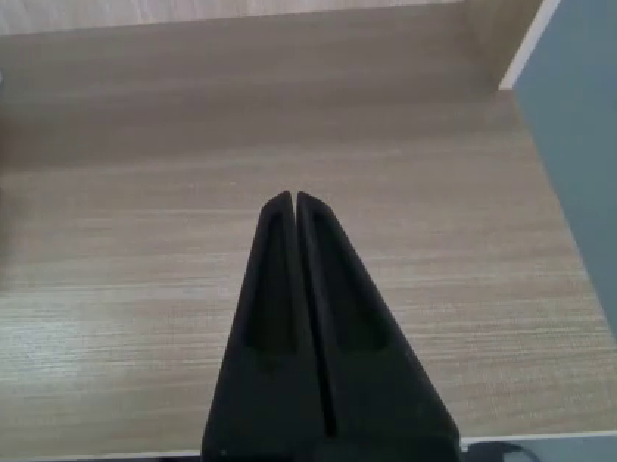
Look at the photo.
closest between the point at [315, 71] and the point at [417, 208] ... The point at [417, 208].
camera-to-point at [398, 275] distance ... 41.4 centimetres.
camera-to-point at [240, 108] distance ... 48.6 centimetres.
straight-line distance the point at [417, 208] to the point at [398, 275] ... 7.0 centimetres.
